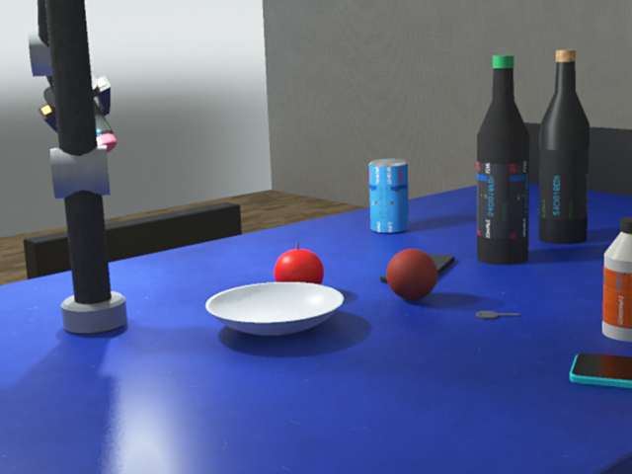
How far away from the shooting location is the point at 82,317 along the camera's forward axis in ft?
3.733

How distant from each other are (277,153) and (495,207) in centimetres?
522.2

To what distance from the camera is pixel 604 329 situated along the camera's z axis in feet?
3.508

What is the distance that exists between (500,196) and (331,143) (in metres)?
4.750

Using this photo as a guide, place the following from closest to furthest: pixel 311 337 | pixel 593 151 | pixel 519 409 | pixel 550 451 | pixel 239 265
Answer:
1. pixel 550 451
2. pixel 519 409
3. pixel 311 337
4. pixel 239 265
5. pixel 593 151

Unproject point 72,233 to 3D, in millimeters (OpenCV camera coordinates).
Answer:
(-293, -4, 1135)

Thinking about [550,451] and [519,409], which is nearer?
[550,451]

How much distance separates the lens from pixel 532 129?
2017 millimetres

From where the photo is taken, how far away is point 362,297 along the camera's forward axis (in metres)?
1.253

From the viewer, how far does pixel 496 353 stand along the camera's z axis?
40.46 inches

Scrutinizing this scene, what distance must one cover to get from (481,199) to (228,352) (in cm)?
50.3

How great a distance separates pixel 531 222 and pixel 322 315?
2.263 ft

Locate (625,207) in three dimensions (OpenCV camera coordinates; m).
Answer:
(0.574, -0.054, 1.751)

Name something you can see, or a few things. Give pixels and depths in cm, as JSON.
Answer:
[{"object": "bowl", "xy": [275, 307], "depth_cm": 120.3}]

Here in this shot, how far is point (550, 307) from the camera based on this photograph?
117.8 centimetres

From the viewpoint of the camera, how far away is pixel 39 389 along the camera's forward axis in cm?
97.7

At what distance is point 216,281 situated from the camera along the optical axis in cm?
136.0

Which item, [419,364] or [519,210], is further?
[519,210]
